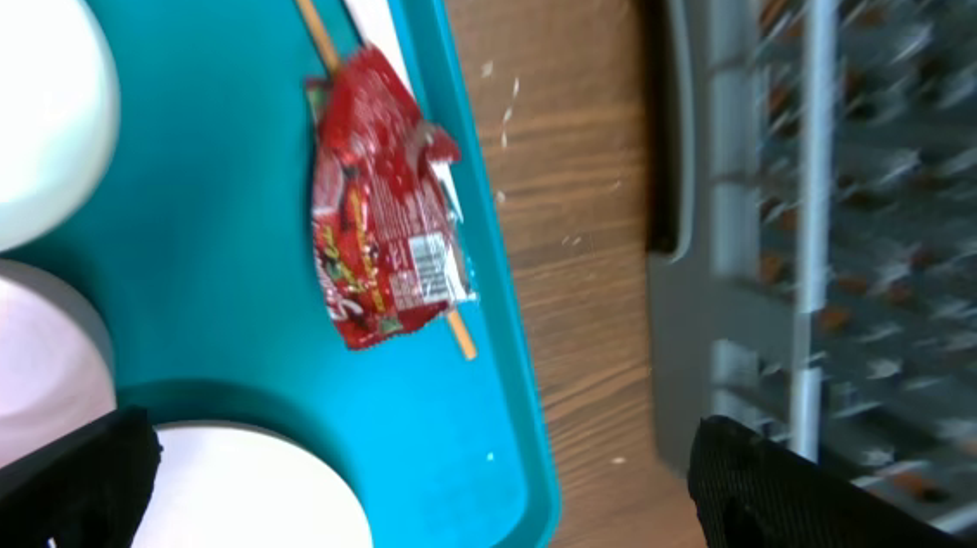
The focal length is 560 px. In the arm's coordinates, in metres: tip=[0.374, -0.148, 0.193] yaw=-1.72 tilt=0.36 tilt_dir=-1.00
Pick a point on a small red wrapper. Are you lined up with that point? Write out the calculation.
Small red wrapper: pixel (383, 230)
Spot straight below the gripper: (321, 233)
Gap right in the picture ≈ 0.026 m
Gap up in the picture ≈ 0.001 m
Picture right, in the arm's axes = (cos(yaw), sin(yaw)) = (cos(-1.72), sin(-1.72)) = (-0.149, -0.989)
Picture up, in the arm's axes = (-sin(yaw), cos(yaw)) = (0.989, -0.149)
Move = gap right * picture right + gap up * picture up = 0.026 * (-0.149, -0.989) + 0.001 * (0.989, -0.149) = (-0.003, -0.026) m
New position = tip + move = (0.374, -0.148) + (-0.003, -0.026) = (0.371, -0.174) m
Distance to move = sqrt((-0.003)^2 + (-0.026)^2) = 0.026 m
Lined up (within 0.02 m)? 0.026 >= 0.02, so no
